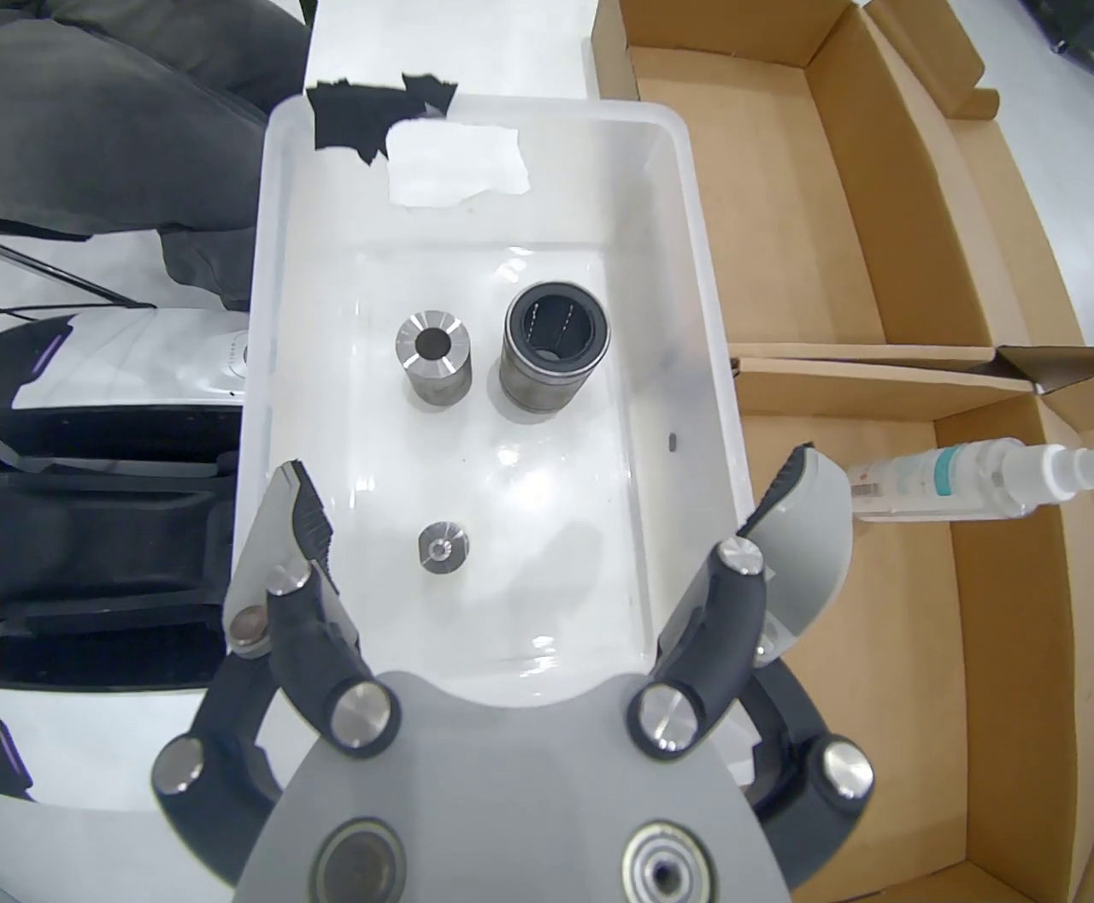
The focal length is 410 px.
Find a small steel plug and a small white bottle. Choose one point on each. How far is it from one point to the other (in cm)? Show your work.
Small steel plug: pixel (444, 548), depth ≈ 19.4 cm
Small white bottle: pixel (965, 481), depth ≈ 18.5 cm
Gap across the image ≈ 25.7 cm
Depth gap = 19.4 − 18.5 = 0.9 cm
Straight-line distance = √(gap across the image² + depth gap²) = √(25.7² + 0.9²) = 25.7 cm
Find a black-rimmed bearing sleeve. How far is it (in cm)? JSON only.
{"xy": [553, 345], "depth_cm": 23.6}
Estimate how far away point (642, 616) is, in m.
0.242
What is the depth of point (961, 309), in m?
0.241
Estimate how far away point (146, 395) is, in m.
0.443
